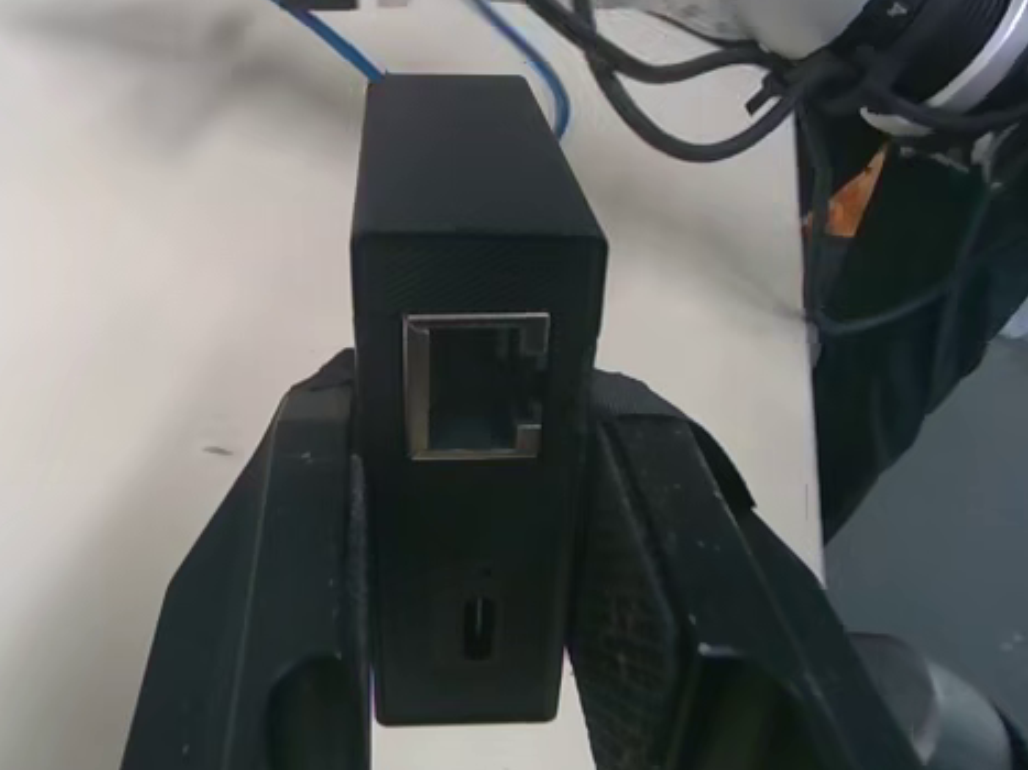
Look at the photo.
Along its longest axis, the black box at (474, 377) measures 71 millimetres.
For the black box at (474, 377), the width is 19 millimetres.
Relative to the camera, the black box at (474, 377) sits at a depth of 72 millimetres.
